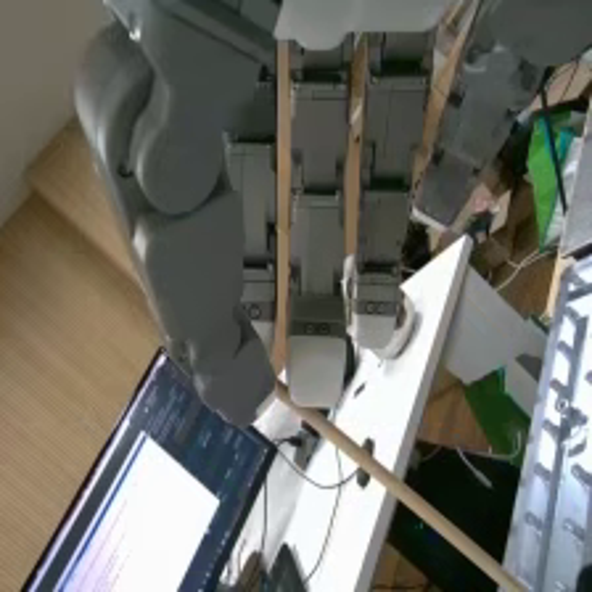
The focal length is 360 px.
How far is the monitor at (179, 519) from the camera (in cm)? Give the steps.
True size ≈ 31.9 cm
Opposite edges: (93, 470), (231, 549)
Size in the image = sqrt((231 - 93)^2 + (549 - 470)^2) = 159 px
Depth = focal length * true size / size in the image = 360 * 31.9 / 159 = 72.2 cm
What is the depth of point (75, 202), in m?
2.320
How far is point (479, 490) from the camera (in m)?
0.712
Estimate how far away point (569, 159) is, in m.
1.405
